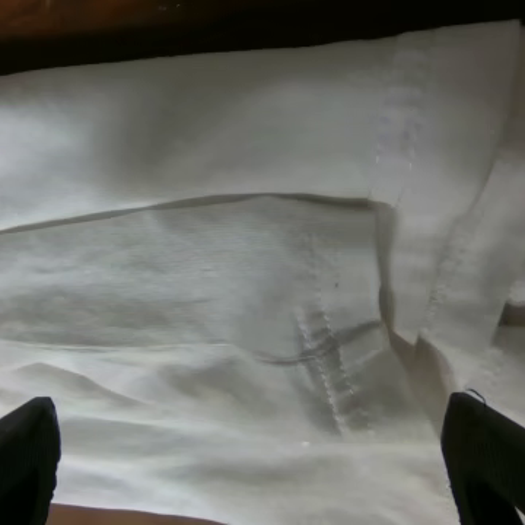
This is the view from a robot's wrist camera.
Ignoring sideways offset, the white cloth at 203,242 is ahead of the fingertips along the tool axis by 2.8 centimetres.
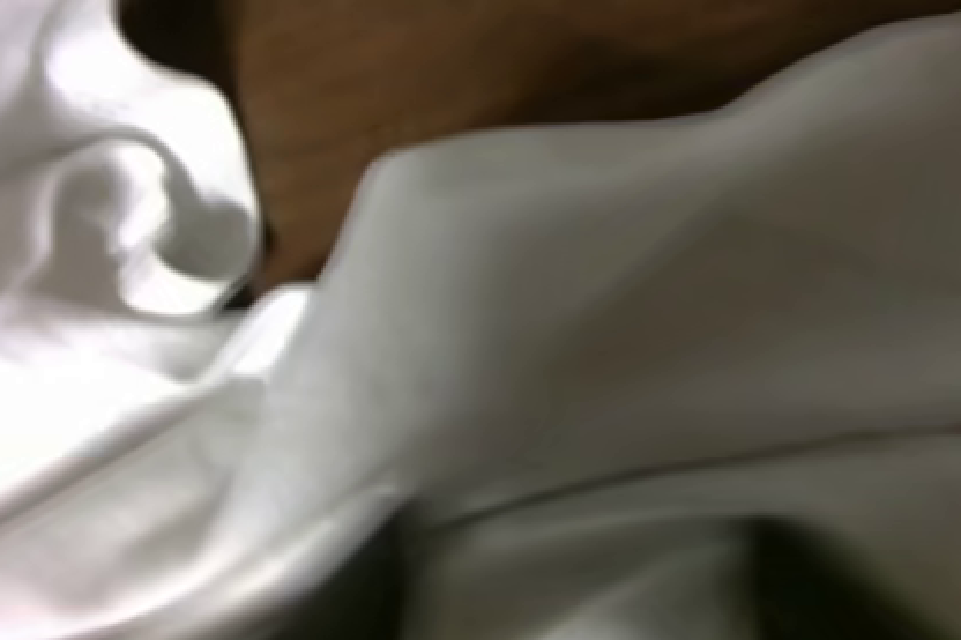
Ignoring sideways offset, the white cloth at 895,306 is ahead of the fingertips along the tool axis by 1.4 centimetres.
